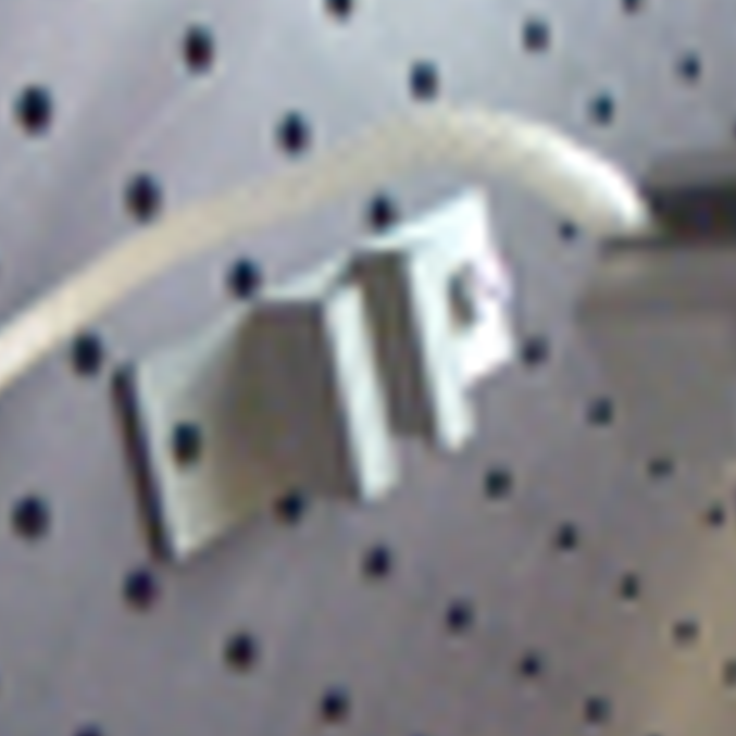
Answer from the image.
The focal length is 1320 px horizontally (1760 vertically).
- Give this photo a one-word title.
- Bracket
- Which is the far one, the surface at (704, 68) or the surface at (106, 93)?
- It's the surface at (704, 68).
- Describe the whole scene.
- A bent, light-coloured metal piece with a hole at each end sits against a grey surface dotted with rows of dark holes. A pale cable or tube curves above it towards a dark object at the right edge. The picture is blurry and low in detail.
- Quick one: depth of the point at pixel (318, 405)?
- Looks like 9.4 in.
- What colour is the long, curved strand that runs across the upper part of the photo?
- Cream or off-white
